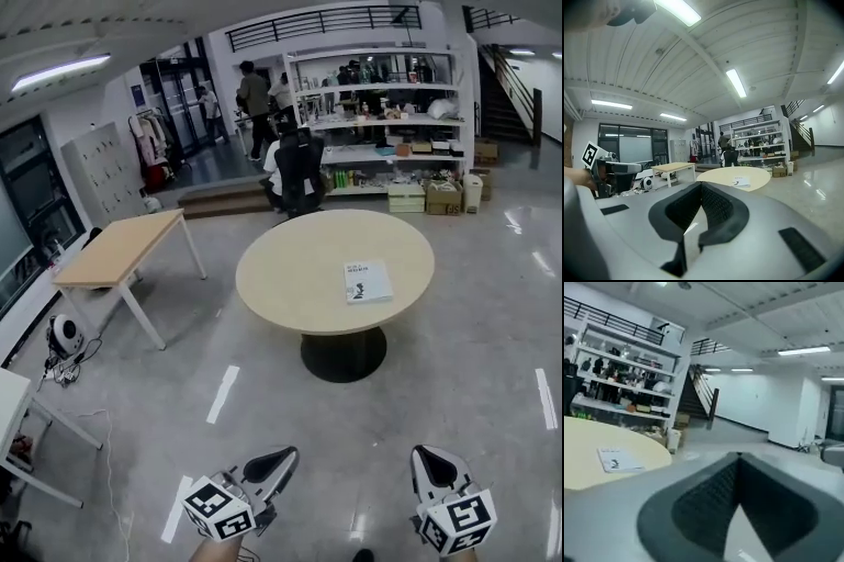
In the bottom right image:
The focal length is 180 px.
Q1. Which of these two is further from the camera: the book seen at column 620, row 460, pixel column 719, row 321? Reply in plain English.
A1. When the book seen at column 620, row 460 and pixel column 719, row 321 are compared by camera distance, the farther is pixel column 719, row 321.

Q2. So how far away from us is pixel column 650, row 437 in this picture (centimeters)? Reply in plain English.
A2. The z-distance from the camera to pixel column 650, row 437 is 317.0 centimeters.

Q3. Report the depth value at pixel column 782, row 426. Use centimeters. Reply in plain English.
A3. The z-distance from the camera to pixel column 782, row 426 is 536.9 centimeters.

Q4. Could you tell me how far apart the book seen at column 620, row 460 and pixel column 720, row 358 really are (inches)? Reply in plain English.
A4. The Euclidean distance from the book seen at column 620, row 460 to pixel column 720, row 358 measures 225.5 inches.

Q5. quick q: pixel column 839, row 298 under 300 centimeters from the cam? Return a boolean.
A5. true

